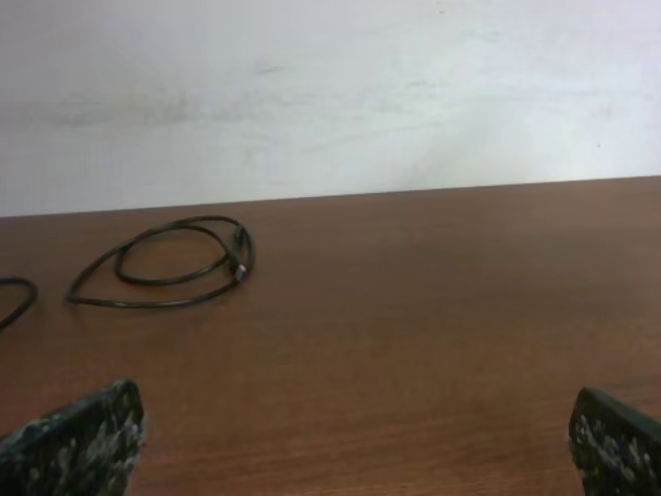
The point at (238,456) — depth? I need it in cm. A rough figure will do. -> 29
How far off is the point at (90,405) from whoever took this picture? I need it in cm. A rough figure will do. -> 8
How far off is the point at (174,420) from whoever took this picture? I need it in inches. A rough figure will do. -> 12
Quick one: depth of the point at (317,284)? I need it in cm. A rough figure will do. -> 44
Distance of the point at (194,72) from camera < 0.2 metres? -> No
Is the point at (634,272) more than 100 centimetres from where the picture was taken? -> No
